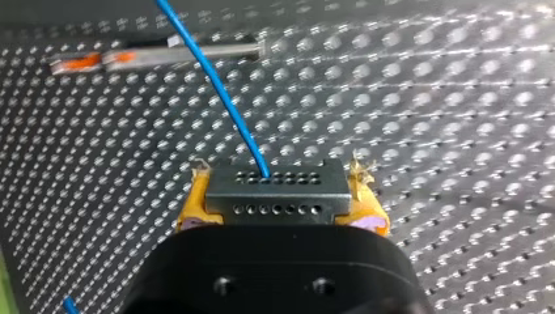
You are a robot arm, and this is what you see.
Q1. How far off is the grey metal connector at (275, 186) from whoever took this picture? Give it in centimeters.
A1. approximately 12.1 centimeters

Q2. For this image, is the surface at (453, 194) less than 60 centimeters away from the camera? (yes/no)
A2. yes

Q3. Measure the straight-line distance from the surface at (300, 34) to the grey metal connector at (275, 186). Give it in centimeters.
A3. approximately 19.1 centimeters

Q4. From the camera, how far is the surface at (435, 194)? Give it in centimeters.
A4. approximately 28.4 centimeters

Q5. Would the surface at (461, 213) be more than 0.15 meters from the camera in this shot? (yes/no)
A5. yes

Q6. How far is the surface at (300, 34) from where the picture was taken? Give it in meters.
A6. approximately 0.283 meters

